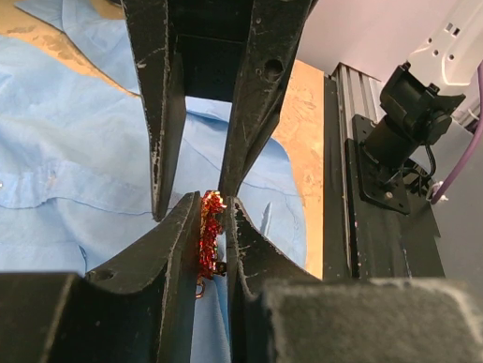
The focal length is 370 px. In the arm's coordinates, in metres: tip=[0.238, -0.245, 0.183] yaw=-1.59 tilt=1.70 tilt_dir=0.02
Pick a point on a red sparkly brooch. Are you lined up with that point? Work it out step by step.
Red sparkly brooch: pixel (210, 266)
Spot straight below the gripper: (213, 203)
Gap right in the image: about 0.000 m
Gap up in the image: about -0.027 m
Image right, in the arm's axes = (cos(yaw), sin(yaw)) = (cos(-1.59), sin(-1.59)) = (-0.019, -1.000)
Image up, in the arm's axes = (-sin(yaw), cos(yaw)) = (1.000, -0.019)
Move = gap right * image right + gap up * image up = 0.000 * (-0.019, -1.000) + (-0.027) * (1.000, -0.019) = (-0.027, 0.001) m
Goal = tip + move = (0.238, -0.245) + (-0.027, 0.001) = (0.211, -0.244) m
Distance to move = sqrt((-0.027)^2 + 0.001^2) = 0.027 m
Lined up (within 0.02 m)? 0.027 >= 0.02, so no
